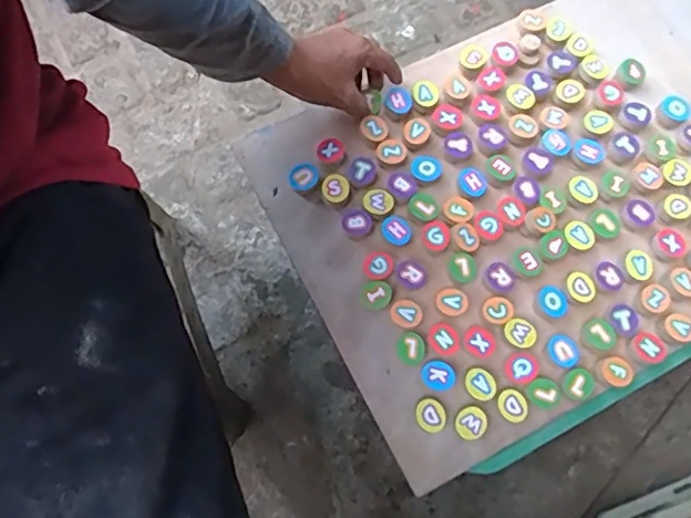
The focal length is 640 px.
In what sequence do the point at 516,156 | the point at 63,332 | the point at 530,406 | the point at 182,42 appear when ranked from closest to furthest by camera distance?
the point at 63,332 → the point at 182,42 → the point at 530,406 → the point at 516,156

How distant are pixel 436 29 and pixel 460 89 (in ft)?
1.577

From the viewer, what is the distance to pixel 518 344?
62.2 cm

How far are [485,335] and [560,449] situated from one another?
0.411 m

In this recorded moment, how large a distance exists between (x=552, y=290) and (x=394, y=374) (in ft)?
0.571

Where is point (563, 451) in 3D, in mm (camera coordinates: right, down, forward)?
(310, 275, 934)

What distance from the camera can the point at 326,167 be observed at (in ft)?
2.177

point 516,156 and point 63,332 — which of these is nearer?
point 63,332

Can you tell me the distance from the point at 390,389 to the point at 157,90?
69.2 centimetres

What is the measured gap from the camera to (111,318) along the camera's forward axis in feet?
1.006

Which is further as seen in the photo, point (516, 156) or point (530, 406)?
point (516, 156)

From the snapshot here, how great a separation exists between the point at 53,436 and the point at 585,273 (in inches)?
20.41

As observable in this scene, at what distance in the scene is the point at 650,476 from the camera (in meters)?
0.937

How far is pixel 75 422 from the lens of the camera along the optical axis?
0.299 metres

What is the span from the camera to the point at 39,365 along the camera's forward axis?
29.3 centimetres

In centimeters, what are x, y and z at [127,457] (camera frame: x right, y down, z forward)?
(-10.3, 9.4, 29.6)

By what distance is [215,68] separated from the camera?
0.543 meters

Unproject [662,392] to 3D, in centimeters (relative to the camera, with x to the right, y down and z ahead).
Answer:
(46.7, 19.7, 97.3)

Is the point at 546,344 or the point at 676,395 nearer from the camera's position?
the point at 546,344

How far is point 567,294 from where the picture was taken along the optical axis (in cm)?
64.1

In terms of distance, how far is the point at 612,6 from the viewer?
77.8cm

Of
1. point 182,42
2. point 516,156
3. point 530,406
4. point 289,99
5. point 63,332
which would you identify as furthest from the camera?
point 289,99

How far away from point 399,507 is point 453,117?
537 mm
